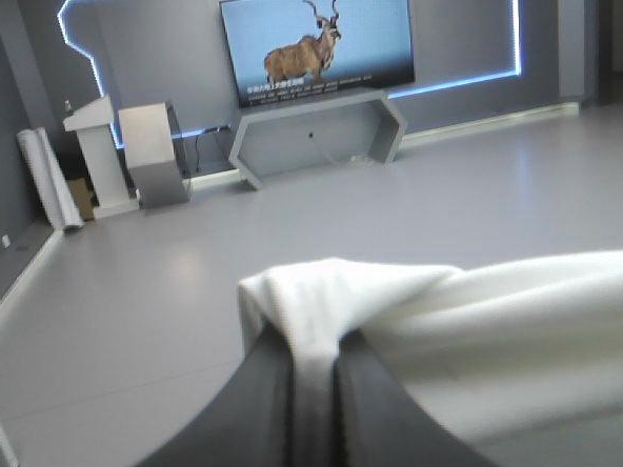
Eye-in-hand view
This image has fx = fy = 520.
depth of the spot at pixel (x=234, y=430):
3 inches
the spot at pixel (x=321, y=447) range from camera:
4 inches
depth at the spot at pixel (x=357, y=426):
3 inches
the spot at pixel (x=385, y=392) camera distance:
3 inches
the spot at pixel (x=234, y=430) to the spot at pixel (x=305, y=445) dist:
1 inch
